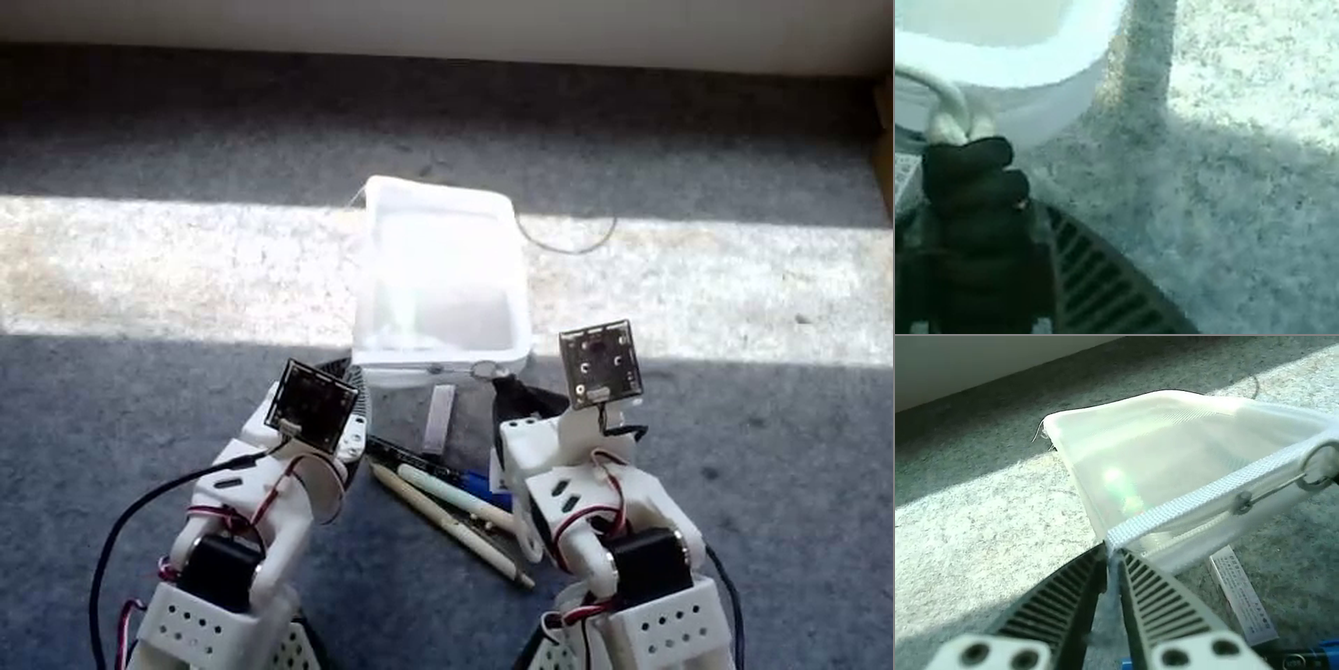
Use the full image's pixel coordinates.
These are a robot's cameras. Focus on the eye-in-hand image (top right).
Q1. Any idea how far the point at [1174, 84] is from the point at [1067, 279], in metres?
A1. 0.127m

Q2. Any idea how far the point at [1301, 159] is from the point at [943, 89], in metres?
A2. 0.119m

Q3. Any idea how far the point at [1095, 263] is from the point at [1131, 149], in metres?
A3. 0.109m

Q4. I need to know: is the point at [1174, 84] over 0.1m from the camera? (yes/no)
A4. yes

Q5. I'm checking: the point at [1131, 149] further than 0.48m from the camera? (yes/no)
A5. no

